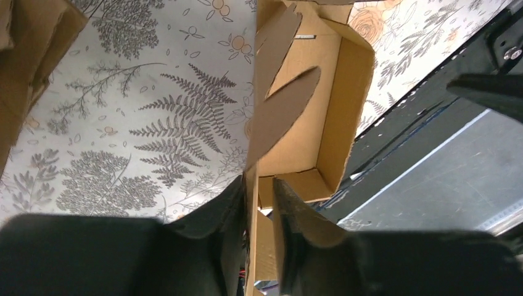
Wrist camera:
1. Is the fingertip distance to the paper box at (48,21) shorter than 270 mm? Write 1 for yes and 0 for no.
1
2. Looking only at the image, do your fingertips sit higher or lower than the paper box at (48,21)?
lower
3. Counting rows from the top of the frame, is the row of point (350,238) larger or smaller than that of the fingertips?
larger
